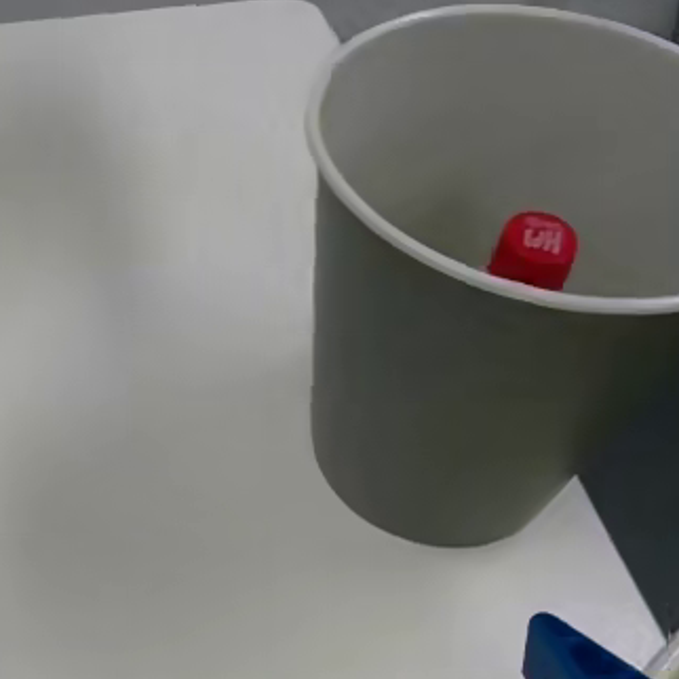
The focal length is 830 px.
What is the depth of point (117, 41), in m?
0.821
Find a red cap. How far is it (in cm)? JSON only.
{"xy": [526, 247], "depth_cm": 32.6}
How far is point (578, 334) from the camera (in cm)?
30.1
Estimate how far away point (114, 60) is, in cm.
79.9
